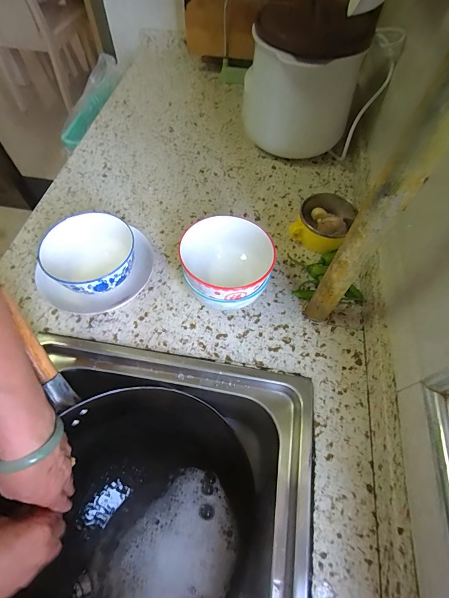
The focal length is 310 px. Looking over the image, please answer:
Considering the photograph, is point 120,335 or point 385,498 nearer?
point 385,498

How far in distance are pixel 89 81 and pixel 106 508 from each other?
40.33 inches

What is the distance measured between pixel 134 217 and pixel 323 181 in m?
0.379

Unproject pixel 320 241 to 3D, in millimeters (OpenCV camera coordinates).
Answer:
(156, -93, 498)

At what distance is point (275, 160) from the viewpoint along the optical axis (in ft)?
2.097

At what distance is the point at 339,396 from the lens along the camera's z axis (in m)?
0.402

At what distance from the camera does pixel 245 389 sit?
41.3cm

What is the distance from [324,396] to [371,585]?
18.7cm

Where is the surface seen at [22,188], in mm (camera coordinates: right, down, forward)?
(-1024, -561, 1563)

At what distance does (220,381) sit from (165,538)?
26.3cm

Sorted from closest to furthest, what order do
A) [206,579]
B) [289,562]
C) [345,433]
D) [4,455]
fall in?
[4,455] < [289,562] < [345,433] < [206,579]

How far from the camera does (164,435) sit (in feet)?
1.584

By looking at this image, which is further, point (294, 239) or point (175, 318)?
point (294, 239)

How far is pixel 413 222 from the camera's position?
1.586 ft

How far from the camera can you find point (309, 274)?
494 mm

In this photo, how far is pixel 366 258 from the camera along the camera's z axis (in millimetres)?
313

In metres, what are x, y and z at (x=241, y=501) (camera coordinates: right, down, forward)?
(0.026, 0.319, 0.483)

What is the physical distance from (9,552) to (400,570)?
376mm

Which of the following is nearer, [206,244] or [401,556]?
[401,556]

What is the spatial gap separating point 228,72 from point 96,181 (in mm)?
482

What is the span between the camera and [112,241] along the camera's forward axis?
1.541 ft

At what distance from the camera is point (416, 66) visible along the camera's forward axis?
0.531m

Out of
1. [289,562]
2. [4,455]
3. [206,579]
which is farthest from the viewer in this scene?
[206,579]
